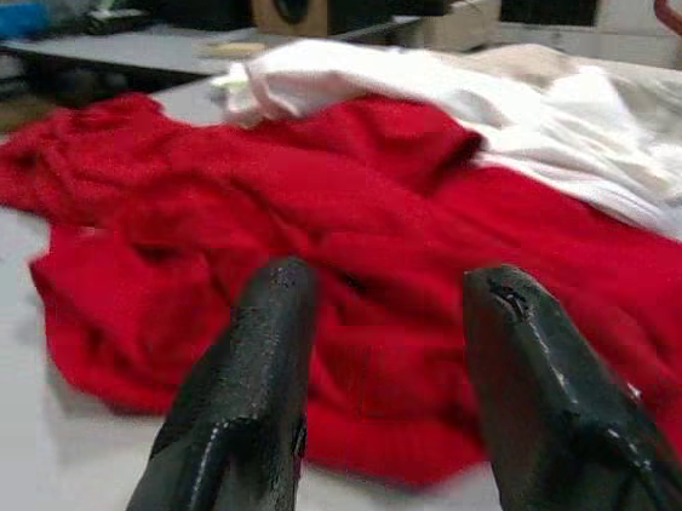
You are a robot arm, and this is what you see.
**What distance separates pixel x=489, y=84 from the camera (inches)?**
It's about 14.7 inches away.

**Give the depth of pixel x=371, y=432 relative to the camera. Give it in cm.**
Maybe 17.3 centimeters.

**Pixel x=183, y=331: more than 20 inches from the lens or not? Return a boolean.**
false

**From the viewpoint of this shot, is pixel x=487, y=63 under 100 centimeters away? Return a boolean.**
true

